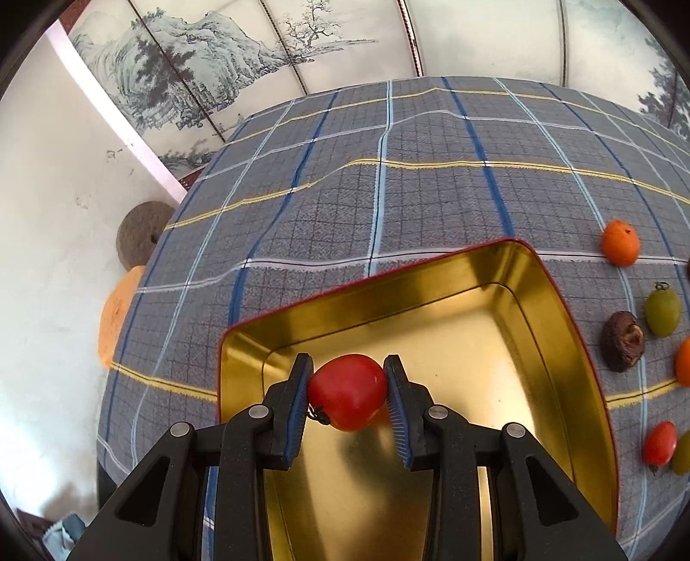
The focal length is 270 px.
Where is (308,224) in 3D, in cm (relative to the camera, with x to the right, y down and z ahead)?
(-3.1, -5.6, 21.2)

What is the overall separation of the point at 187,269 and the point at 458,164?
30.5cm

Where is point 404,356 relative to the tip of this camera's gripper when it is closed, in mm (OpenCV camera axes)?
(34, 3, 19)

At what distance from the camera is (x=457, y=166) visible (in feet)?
0.698

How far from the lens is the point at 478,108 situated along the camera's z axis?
0.261 meters

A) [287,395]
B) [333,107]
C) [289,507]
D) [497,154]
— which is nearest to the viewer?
[287,395]

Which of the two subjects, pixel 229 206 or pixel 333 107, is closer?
pixel 229 206

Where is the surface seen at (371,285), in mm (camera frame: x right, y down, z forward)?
(12, -3, 126)

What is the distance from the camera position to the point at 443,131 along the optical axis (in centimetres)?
24.5

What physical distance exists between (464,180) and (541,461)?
0.721ft

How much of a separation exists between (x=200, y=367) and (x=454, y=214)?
233mm

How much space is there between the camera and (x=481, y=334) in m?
0.141

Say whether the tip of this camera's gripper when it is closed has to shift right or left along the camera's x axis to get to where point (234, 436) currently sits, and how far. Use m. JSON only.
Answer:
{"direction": "left", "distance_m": 0.031}

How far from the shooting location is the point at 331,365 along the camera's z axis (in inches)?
4.11

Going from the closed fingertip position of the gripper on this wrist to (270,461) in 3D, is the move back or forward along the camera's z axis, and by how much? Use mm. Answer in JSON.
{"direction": "back", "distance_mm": 67}

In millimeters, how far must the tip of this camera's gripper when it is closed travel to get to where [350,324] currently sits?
32

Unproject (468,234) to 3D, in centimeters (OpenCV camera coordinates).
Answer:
(8.9, -4.2, 17.6)

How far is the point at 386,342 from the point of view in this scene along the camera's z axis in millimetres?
156

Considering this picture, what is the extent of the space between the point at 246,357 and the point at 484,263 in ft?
0.473

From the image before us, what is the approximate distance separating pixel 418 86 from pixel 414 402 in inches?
18.66

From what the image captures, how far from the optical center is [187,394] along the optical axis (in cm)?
17.4

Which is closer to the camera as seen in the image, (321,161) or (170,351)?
(170,351)

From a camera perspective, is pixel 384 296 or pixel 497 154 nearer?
pixel 384 296

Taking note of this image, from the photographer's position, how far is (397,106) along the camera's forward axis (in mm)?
309

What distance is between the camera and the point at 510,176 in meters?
0.191

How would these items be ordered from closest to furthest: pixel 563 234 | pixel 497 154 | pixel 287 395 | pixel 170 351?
1. pixel 287 395
2. pixel 563 234
3. pixel 170 351
4. pixel 497 154

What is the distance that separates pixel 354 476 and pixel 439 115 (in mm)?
373
